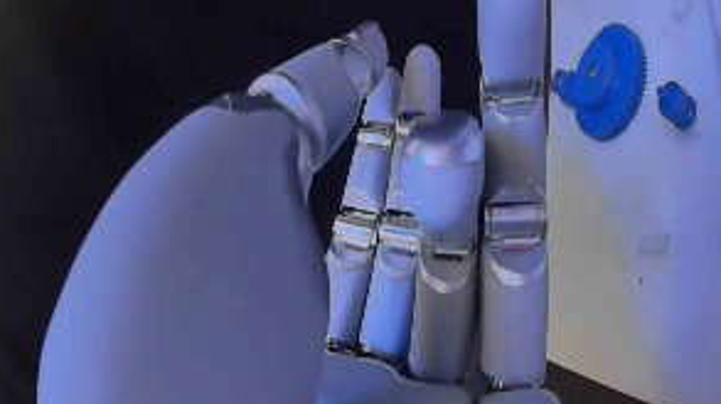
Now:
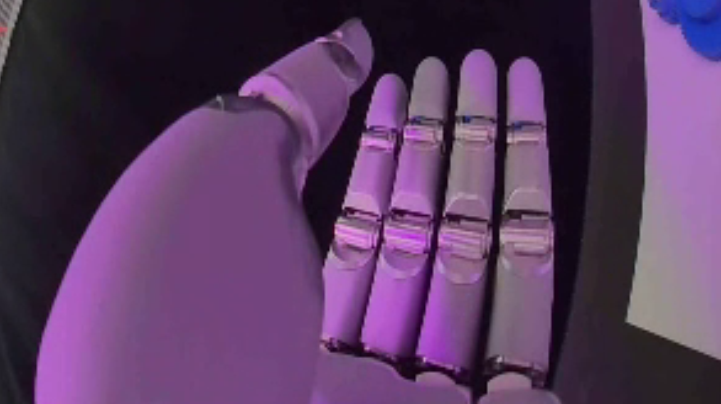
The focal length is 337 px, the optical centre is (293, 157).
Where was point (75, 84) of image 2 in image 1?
[34, 71]
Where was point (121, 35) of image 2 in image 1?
[86, 31]
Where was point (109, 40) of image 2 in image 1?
[73, 34]
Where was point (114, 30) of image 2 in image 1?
[79, 25]
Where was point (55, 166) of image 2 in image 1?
[5, 150]
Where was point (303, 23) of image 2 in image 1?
[262, 52]
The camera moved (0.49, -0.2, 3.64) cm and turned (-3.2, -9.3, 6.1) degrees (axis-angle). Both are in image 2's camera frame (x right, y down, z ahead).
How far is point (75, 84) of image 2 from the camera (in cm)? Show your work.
In image 1: (34, 71)
Lens distortion: too large to triangulate
Estimated depth: about 79.7 cm
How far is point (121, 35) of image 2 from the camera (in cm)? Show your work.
In image 1: (86, 31)
Lens distortion: too large to triangulate
Estimated depth: about 74.0 cm
